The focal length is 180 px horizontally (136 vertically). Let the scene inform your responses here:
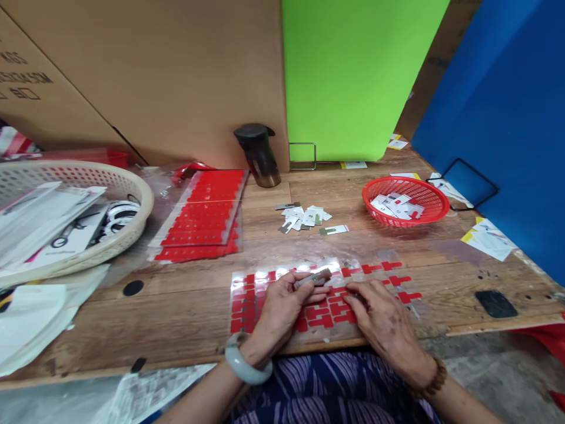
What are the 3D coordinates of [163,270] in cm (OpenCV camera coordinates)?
(-23.2, 15.3, 39.7)

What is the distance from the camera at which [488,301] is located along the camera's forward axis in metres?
0.259

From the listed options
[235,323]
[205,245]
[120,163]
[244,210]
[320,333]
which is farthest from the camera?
[120,163]

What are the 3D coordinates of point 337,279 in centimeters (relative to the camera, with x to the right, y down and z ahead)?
(10.1, 16.3, 32.2)

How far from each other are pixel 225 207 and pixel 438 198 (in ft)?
1.610

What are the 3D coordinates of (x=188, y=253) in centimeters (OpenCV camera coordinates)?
(-19.0, 11.3, 40.9)

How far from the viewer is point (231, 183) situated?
53.9 centimetres

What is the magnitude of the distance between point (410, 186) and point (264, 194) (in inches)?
14.45

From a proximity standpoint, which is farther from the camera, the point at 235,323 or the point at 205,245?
the point at 205,245

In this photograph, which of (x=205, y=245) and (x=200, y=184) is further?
(x=200, y=184)

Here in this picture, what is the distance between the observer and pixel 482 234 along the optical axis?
34.1 centimetres

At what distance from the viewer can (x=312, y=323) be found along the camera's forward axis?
281mm

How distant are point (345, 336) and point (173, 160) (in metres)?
0.676

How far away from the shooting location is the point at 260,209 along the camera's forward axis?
47.4 cm

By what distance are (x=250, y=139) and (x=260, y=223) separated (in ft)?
0.790

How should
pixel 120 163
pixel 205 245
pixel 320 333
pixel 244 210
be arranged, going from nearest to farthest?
pixel 320 333, pixel 205 245, pixel 244 210, pixel 120 163

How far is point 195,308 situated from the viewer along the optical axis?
0.333 m

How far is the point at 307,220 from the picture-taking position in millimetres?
421

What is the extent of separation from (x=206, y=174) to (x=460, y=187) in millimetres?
704

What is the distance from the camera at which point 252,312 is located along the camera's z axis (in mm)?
309

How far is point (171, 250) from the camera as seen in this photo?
41.9 centimetres

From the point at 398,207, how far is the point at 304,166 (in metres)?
0.332

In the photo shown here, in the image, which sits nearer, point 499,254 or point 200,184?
point 499,254
